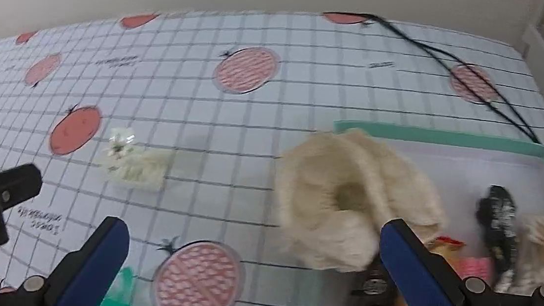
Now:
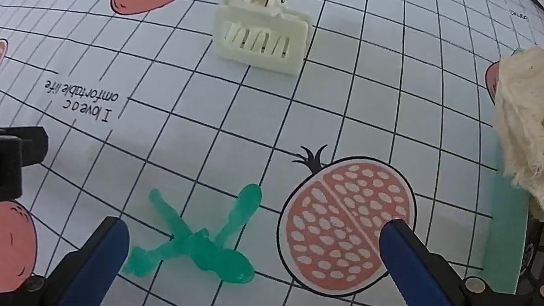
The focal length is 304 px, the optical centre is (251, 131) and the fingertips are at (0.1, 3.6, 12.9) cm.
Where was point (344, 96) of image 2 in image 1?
[191, 199]
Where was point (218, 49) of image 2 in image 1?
[113, 180]
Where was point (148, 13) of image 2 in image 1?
[73, 153]
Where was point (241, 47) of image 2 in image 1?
[124, 178]
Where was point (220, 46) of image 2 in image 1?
[114, 178]
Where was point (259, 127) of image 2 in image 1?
[137, 229]
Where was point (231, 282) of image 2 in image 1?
out of view
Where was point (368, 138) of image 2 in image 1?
[206, 227]
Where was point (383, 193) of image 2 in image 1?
[217, 263]
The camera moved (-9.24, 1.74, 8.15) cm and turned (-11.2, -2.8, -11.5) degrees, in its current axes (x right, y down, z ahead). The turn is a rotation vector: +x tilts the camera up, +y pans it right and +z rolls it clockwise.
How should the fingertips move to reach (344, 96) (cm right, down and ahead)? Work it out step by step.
Same point in image 1: (191, 199)
Lens distortion: small
Without the rotation = (191, 199) rotated by (11.2, 2.8, 11.5) degrees = (201, 127)
Parallax in x = 201 - 344 = -143 px
Pixels from centre = 201 - 251 = -50 px
Depth = (focal length * move right - pixels from centre * move ahead) / parallax = (304 * (-9.24) - (-50) * 8.15) / (-143) = (-2808.96 - (-407.5)) / (-143) = -2401.46 / (-143) = 16.8 cm
Right of the camera: about 5.4 cm
Down from the camera: about -2.0 cm
From the fingertips = (right, down, depth) - fingertips = (5.4, -2.0, 16.8) - (0.1, 3.6, 12.9) = (5.3, -5.6, 3.9) cm
Between the fingers? no
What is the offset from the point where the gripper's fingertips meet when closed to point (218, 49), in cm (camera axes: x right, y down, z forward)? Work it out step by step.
Same point in image 1: (113, 180)
Lens distortion: too large to triangulate
Depth: about 16.9 cm
Right of the camera: about -1.9 cm
Down from the camera: about -4.7 cm
From the fingertips = (right, down, depth) - fingertips = (-1.9, -4.7, 16.9) - (0.1, 3.6, 12.9) = (-2.0, -8.3, 4.0) cm
Between the fingers? no
